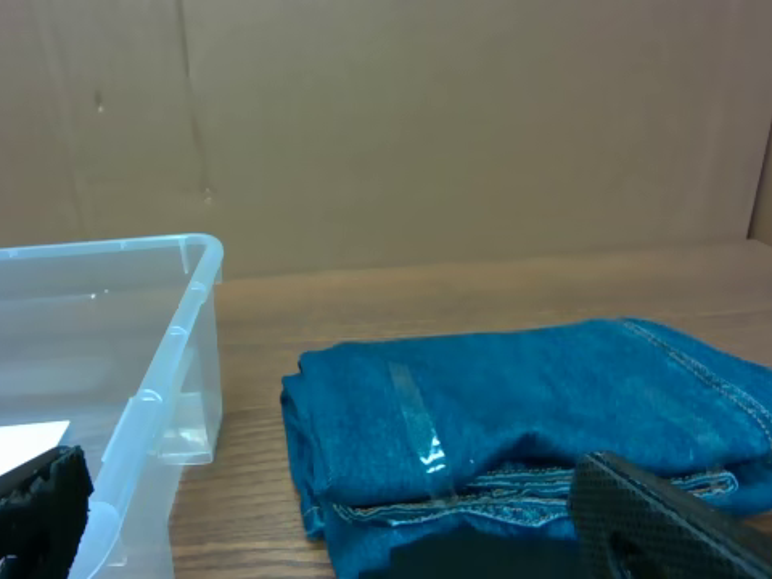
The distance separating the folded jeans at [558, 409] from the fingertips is 23.4 cm.
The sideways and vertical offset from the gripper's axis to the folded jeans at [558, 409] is 12.7 cm right and 11.0 cm down.
